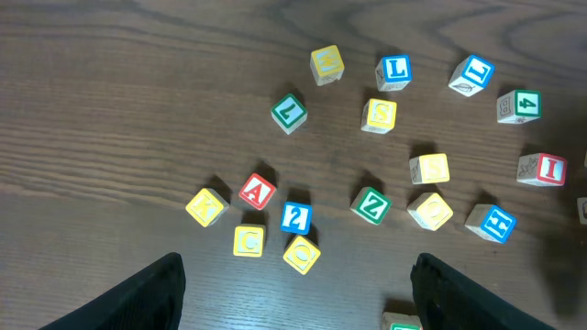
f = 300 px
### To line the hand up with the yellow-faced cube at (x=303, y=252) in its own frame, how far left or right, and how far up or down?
right 0.8 cm / down 14.5 cm

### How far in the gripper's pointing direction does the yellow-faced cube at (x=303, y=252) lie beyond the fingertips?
16.7 cm

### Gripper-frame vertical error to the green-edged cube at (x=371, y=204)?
down 10.4 cm

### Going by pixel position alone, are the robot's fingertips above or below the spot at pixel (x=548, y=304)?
above

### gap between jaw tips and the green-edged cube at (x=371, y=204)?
23.4 cm

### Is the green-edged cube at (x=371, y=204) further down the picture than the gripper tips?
no

